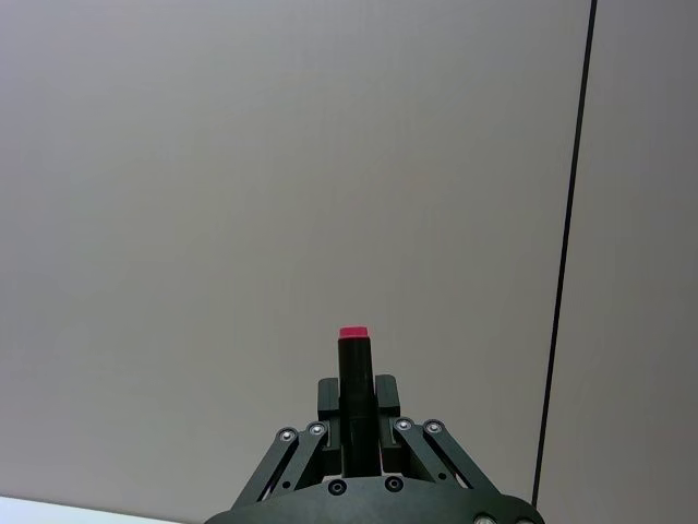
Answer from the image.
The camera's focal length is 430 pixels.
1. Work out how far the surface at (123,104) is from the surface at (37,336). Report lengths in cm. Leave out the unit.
23.3
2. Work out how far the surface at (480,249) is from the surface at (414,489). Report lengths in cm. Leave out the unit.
25.5
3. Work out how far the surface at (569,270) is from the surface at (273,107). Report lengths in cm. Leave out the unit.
26.2
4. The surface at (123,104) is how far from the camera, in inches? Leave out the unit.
14.3
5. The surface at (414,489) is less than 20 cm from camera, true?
yes
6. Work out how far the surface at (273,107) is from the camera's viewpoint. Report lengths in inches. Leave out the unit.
13.5
